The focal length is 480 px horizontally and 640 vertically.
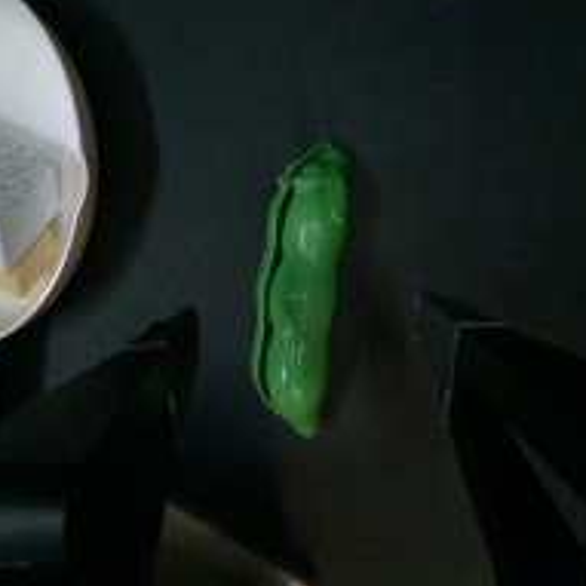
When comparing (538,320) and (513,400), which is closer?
(513,400)

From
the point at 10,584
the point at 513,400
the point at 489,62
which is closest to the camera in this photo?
the point at 10,584

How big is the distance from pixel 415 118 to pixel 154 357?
0.431ft

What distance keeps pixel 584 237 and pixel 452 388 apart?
0.333 ft

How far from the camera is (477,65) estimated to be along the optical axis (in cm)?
18.7

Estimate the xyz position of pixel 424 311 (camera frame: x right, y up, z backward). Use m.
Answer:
(0.038, -0.004, -0.140)

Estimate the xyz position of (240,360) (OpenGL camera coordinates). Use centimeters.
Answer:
(-2.3, -2.2, -21.0)

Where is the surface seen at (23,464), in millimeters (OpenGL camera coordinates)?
(-42, -20, -74)

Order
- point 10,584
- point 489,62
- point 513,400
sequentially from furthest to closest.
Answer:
point 489,62, point 513,400, point 10,584

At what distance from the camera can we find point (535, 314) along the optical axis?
194 millimetres

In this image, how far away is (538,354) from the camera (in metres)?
0.10

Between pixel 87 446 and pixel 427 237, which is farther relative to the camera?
pixel 427 237

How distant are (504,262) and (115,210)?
0.541 feet

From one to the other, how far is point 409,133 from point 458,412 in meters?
0.10

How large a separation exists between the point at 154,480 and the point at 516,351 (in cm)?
8.4

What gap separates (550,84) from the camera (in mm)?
184

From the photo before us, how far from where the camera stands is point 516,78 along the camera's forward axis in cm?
18.5

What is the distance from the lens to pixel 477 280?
19.5 centimetres

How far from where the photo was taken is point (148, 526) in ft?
0.36

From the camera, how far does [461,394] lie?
0.12 m

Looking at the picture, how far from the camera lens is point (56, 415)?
86mm

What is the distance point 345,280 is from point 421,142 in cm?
5.2

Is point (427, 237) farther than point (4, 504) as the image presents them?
Yes
